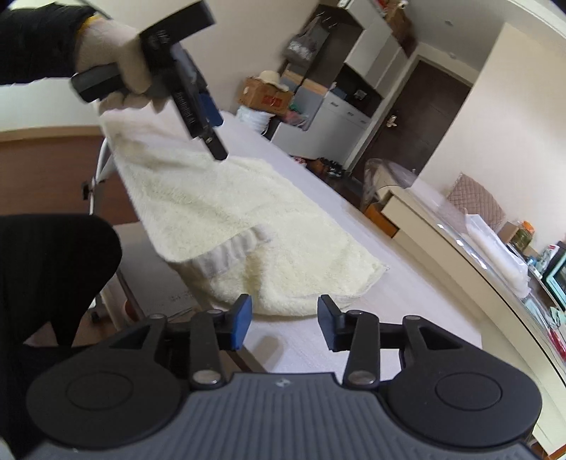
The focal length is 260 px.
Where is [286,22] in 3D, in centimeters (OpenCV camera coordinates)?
(3.1, -189.8, 172.3)

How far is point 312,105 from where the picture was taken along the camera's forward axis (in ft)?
7.68

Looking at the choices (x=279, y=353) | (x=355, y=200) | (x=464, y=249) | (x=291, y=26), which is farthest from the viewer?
(x=355, y=200)

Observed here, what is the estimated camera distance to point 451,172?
4.965ft

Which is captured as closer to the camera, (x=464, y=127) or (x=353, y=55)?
(x=464, y=127)

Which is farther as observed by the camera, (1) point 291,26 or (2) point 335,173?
(2) point 335,173

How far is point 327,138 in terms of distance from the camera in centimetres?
279.4

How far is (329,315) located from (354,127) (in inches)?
131.49

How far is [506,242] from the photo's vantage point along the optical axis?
3.529 ft

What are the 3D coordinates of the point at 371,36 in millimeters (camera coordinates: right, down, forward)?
(893, -2053, 1954)

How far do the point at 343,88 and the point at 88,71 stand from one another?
316.8 centimetres

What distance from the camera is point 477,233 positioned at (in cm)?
43.3

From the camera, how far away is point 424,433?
0.04 m

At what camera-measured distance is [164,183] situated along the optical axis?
9.31 inches

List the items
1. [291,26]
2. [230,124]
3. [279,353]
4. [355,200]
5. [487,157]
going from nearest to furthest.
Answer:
[279,353]
[230,124]
[487,157]
[291,26]
[355,200]

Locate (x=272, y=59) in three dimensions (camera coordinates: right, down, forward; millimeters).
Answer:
(-89, -1619, 1971)

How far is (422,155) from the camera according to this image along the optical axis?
113.73 inches

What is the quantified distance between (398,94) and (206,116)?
3586mm

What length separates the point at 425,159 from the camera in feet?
9.40

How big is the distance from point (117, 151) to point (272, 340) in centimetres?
25.9

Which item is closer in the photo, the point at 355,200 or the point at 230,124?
the point at 230,124

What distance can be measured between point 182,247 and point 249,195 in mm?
135

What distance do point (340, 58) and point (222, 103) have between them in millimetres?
1249
